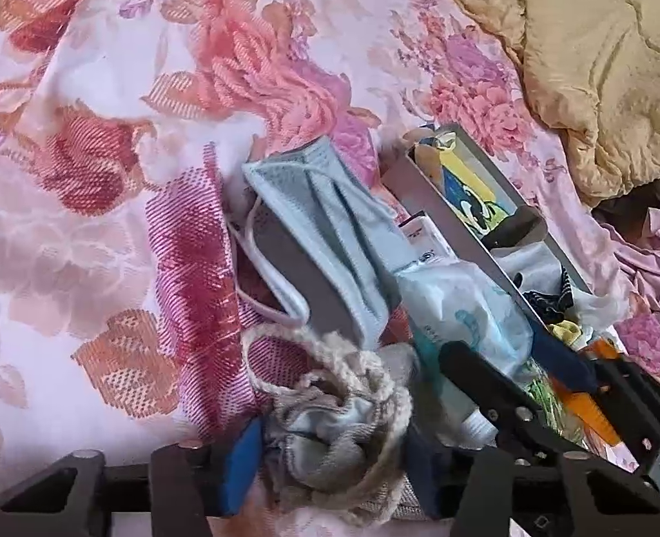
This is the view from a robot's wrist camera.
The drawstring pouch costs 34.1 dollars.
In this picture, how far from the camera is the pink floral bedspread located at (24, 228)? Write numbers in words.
thirteen centimetres
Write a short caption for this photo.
A robot gripper reaches over a small drawstring pouch, a face mask and a box of odds and ends on floral fabric.
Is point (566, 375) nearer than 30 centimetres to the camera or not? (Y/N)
Y
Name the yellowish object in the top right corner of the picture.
It looks like a quilted blanket or comforter.
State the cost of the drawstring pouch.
34.1 dollars
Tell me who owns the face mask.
The photo doesn't show who owns the mask, so I can't tell.
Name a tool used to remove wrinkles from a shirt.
An iron
